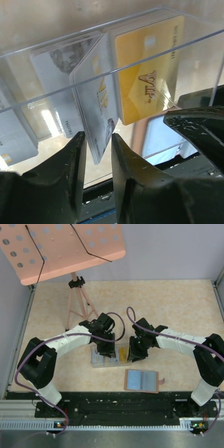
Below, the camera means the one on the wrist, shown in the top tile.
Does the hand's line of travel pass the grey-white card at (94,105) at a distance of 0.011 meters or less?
No
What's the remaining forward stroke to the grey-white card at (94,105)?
Approx. 1.0 centimeters
